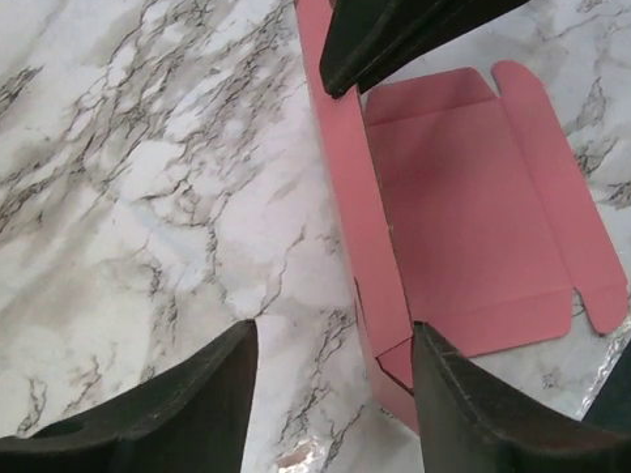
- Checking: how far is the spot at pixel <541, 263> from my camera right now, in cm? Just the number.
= 23.9
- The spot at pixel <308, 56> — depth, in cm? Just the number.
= 19.3
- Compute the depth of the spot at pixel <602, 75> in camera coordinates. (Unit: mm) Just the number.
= 281
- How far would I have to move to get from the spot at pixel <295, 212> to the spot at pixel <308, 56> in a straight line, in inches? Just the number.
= 3.8
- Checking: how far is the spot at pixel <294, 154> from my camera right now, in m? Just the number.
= 0.289
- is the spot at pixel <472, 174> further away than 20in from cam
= No
